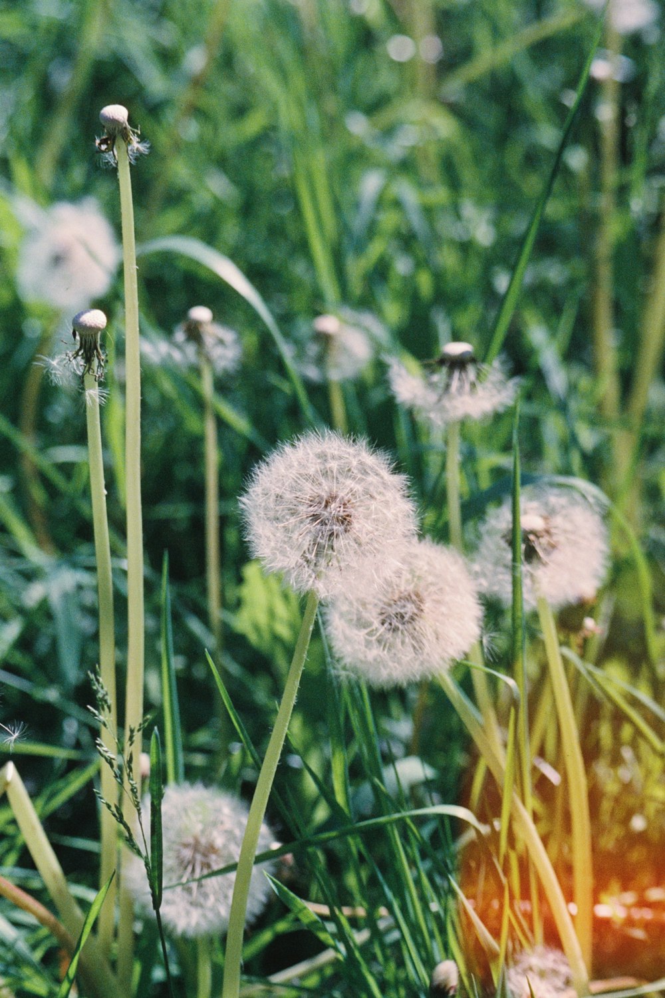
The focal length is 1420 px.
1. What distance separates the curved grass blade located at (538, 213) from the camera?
39.4 cm.
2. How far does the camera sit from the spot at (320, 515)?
32.2 cm.
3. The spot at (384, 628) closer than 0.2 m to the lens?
Nope.
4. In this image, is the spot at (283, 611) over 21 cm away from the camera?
Yep.
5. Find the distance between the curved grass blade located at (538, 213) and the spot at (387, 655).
13.3 cm.
